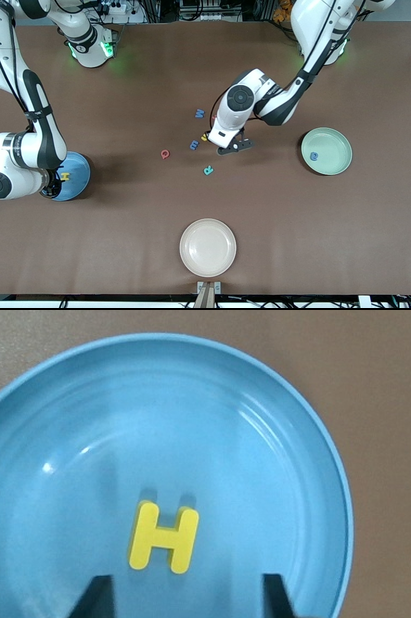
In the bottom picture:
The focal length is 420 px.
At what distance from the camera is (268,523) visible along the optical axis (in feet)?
0.74

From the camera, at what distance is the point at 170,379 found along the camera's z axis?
0.642ft

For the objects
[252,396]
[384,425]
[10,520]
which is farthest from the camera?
[384,425]

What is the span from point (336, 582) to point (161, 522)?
0.327ft

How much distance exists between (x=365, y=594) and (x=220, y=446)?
13.5 centimetres

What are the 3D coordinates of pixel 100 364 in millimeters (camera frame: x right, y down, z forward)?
(-45, -43, 180)

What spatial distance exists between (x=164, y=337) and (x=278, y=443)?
0.265 feet

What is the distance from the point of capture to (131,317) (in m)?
0.20

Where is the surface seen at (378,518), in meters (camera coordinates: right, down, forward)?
(0.107, 0.034, 0.257)

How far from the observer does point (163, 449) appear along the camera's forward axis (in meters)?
0.20

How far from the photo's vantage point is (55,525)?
192mm

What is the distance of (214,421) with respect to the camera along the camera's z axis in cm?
20.9

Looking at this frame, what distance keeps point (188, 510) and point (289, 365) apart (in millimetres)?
97

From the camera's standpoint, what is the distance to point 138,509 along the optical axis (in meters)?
0.20

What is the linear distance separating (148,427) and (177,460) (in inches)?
0.85

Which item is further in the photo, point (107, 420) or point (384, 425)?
point (384, 425)

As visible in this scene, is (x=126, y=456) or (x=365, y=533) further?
(x=365, y=533)

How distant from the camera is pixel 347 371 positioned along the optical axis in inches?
9.45

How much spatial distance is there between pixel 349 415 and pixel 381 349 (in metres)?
0.05

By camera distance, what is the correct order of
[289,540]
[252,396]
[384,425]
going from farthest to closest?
1. [384,425]
2. [289,540]
3. [252,396]

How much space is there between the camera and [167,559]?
8.25 inches

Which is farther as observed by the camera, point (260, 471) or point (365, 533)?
point (365, 533)

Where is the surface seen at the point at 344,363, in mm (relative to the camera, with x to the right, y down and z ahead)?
(81, -59, 239)
